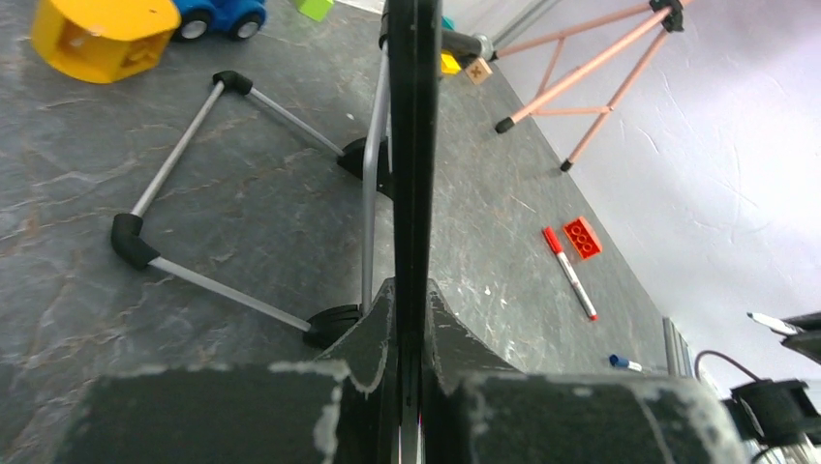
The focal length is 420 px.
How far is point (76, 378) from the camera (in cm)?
14.9
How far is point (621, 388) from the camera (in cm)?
3.2
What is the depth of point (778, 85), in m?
0.73
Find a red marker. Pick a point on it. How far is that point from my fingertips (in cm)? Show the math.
Where the fingertips would meet: pixel (411, 285), depth ≈ 14.9 cm
Red marker: pixel (548, 232), depth ≈ 58.7 cm
Ahead = object depth − fingertip depth = 58.7 − 14.9 = 43.8 cm
Right of the fingertips ≈ 18.5 cm
Down from the fingertips ≈ -2.0 cm
Total distance = √(ahead² + right² + down²) = √(43.8² + 18.5² + (-2.0)²) = 47.6 cm
